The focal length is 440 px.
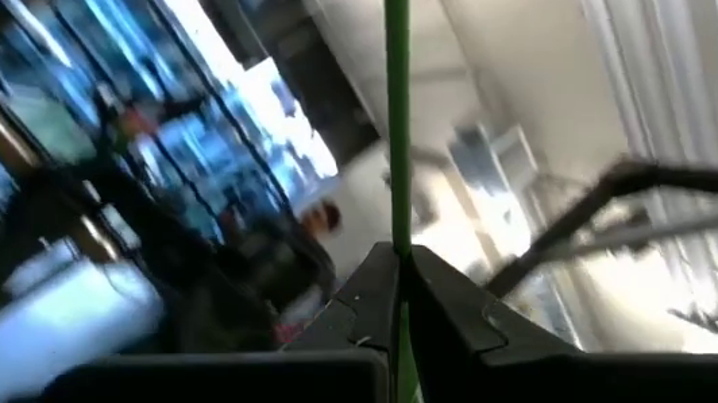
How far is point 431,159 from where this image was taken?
4.615 metres

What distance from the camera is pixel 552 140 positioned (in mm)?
3061

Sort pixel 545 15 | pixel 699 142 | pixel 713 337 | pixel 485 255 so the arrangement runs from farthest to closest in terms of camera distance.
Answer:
pixel 485 255 > pixel 713 337 > pixel 545 15 > pixel 699 142

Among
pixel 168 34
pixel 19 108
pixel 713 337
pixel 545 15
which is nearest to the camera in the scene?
pixel 19 108

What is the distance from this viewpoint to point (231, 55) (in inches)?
163.38

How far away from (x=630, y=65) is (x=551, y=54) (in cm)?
49.9

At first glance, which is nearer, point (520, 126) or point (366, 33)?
point (520, 126)

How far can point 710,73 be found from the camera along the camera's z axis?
192.2 centimetres

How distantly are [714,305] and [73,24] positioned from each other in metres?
5.158

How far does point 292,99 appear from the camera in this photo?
4488 mm

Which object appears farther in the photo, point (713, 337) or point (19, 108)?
point (713, 337)

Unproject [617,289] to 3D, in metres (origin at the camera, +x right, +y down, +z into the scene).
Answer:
(2.018, 0.684, 3.393)

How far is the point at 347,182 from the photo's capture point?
16.071ft

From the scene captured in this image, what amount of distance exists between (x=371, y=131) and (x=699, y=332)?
3.469 meters

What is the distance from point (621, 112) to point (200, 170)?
11.236 feet

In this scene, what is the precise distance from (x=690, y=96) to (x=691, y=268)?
1.271 meters

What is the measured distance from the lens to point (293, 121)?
452.1 centimetres

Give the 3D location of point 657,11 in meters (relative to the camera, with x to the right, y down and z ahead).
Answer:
(1.356, -0.864, 1.931)

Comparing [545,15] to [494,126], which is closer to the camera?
[545,15]

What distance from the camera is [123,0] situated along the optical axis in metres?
3.692

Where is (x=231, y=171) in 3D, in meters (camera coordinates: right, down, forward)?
(-1.242, -0.291, 4.261)

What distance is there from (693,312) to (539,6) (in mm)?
2295

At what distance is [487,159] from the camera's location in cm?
305.9
